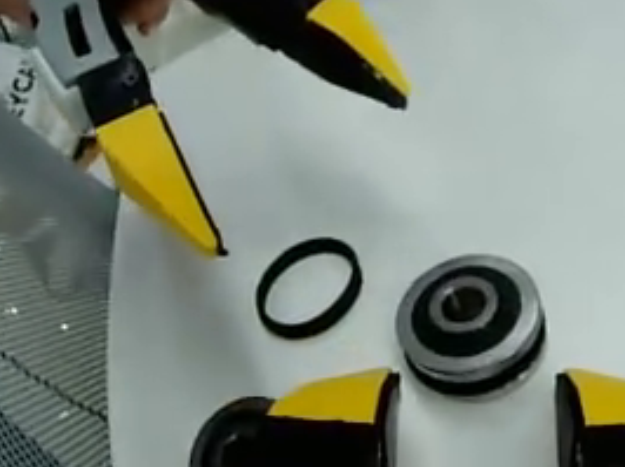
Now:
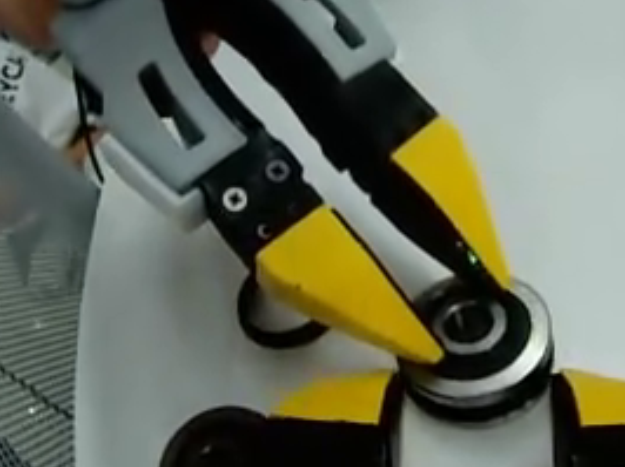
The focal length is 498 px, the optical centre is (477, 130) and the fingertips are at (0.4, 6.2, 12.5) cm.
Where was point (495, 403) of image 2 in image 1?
[490, 377]
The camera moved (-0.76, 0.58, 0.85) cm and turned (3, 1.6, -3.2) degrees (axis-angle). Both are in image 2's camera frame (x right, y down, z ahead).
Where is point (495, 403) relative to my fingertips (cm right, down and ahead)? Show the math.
In image 1: (490, 377)
Lens distortion: significant, but it mostly cancels in the depth
Without the rotation = (490, 377) rotated by (-3, -1.6, 3.2) degrees = (461, 410)
Parallax in x = 461 - 495 = -34 px
Pixels from centre = 461 - 477 = -16 px
Depth = (focal length * move right - pixels from centre * move ahead) / parallax = (498 * (-0.76) - (-16) * 0.85) / (-34) = (-378.48 - (-13.6)) / (-34) = -364.88 / (-34) = 10.7 cm
Right of the camera ~ 0.4 cm
Down from the camera ~ 6.6 cm
From the fingertips = (right, down, depth) - fingertips = (0.4, 6.6, 10.7) - (0.4, 6.2, 12.5) = (0.0, 0.4, -1.8) cm
Between the fingers? yes
